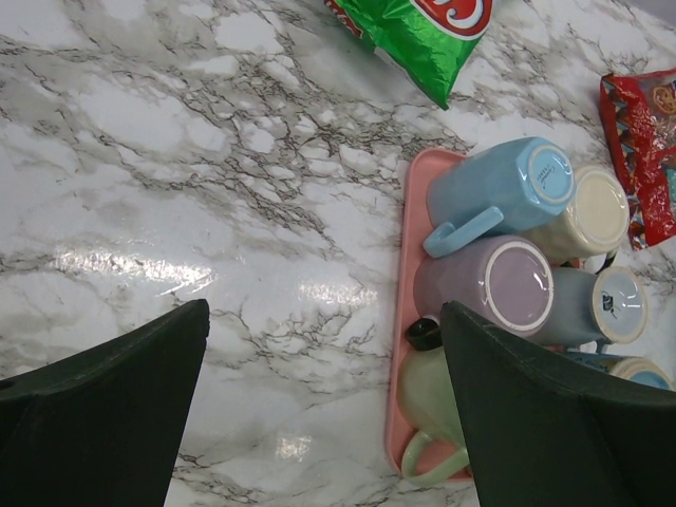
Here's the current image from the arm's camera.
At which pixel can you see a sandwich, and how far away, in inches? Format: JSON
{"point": null, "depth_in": null}
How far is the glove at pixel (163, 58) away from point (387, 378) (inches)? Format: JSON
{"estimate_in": null}
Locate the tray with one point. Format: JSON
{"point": [407, 265]}
